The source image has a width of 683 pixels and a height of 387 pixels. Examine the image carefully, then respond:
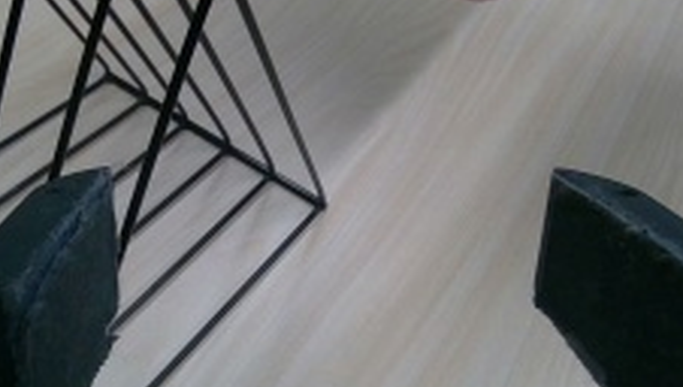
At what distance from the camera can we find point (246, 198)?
345 millimetres

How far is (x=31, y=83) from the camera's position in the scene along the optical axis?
0.38m

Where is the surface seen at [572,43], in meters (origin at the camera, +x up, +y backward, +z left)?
(0.111, -0.499, -0.168)

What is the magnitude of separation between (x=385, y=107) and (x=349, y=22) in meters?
0.09

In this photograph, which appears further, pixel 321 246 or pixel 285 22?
pixel 285 22

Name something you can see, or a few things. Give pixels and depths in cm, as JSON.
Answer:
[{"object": "rack", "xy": [40, 92], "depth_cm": 37.5}]

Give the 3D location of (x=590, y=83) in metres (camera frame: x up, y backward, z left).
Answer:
(0.077, -0.469, -0.170)

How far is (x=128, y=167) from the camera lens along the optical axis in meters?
0.34

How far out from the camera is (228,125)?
383mm

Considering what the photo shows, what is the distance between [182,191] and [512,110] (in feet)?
0.72

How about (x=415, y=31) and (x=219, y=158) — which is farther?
(x=415, y=31)

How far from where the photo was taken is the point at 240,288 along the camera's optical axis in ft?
1.02

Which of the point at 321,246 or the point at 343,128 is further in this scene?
the point at 343,128

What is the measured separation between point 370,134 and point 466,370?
0.15 meters

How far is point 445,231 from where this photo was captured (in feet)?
1.18

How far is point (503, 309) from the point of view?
331 mm

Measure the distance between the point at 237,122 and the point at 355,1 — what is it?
0.534 feet

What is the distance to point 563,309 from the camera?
99 mm
